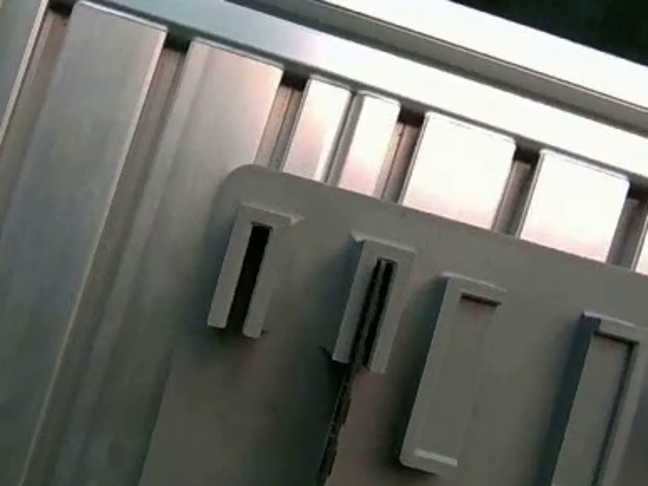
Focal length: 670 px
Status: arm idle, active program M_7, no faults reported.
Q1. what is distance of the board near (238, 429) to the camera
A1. 204 mm

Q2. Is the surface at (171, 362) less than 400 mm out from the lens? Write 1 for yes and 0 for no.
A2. 1

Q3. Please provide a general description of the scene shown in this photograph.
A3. A grey panel with several raised, elongated rectangular features stands in front of a silvery structure with long parallel grooves. The view is tilted, and bright light reflects from parts of the structure near the top. The upper right corner of the scene is dark.

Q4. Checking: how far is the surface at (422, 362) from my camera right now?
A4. 200 mm

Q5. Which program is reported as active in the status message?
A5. Program M_7.

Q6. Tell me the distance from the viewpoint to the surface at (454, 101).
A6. 216 mm

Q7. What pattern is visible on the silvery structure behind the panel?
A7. It has long, parallel grooves separating flat, smooth strips.

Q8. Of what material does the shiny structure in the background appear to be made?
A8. Bare metal, possibly aluminium.

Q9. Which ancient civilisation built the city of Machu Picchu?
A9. Machu Picchu was built by the Inca civilisation.

